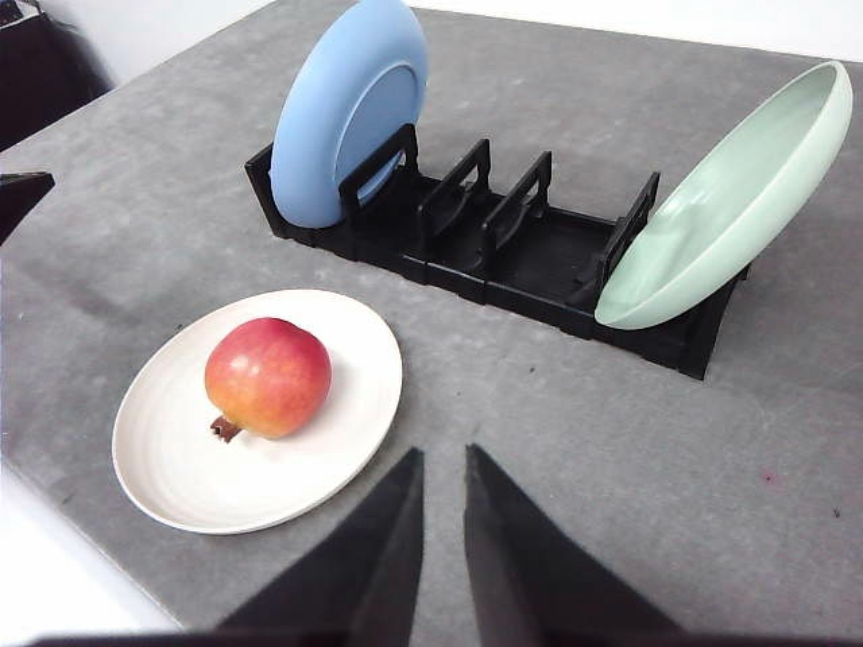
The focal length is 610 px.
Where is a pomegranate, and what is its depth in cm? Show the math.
Location: (269, 379)
Edges: (204, 378), (332, 378)
Size in the image = 332 − 204 = 128 px
Physical size ≈ 8.0 cm
Distance from the camera = focal length × physical size ÷ size in the image = 610 × 8.0 ÷ 128 = 38.1 cm
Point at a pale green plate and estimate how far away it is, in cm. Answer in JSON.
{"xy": [727, 202], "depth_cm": 43.0}
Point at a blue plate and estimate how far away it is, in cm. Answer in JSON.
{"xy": [349, 109], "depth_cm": 44.4}
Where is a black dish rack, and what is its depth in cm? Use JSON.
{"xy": [457, 243], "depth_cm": 52.4}
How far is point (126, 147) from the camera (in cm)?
74.0
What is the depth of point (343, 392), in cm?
44.0
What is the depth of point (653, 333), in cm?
41.2
